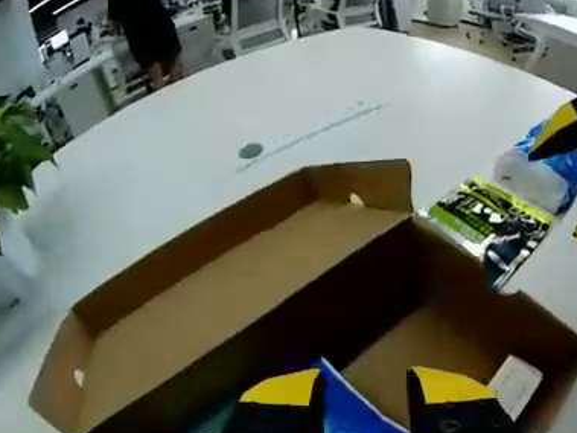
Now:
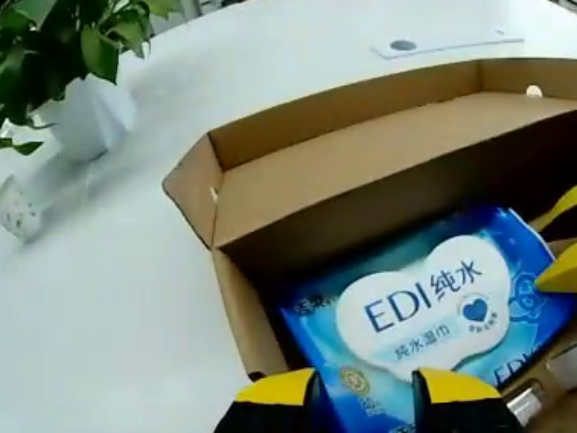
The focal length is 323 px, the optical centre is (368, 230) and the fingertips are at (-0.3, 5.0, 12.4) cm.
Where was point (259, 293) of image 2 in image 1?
out of view
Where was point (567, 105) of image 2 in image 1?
[384, 221]
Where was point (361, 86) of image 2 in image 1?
[199, 228]
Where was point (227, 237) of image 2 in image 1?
[87, 427]
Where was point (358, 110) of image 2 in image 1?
[207, 248]
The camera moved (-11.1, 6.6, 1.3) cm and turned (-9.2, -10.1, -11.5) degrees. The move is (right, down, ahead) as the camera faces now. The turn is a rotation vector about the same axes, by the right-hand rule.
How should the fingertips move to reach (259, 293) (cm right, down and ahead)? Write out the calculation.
In image 1: out of view, so can't triangulate
Estimated depth ≈ 17.2 cm
Right of the camera ≈ -6.1 cm
Down from the camera ≈ 3.6 cm
From the fingertips = (right, down, depth) − fingertips = (-6.1, 3.6, 17.2) − (-0.3, 5.0, 12.4) = (-5.8, -1.4, 4.8) cm
Between the fingers? no
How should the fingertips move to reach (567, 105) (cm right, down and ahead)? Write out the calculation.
In image 1: (384, 221)
Lens distortion: too large to triangulate
Estimated depth ≈ 20.6 cm
Right of the camera ≈ 15.7 cm
Down from the camera ≈ -9.8 cm
From the fingertips = (right, down, depth) − fingertips = (15.7, -9.8, 20.6) − (-0.3, 5.0, 12.4) = (16.0, -14.8, 8.2) cm
Between the fingers? no
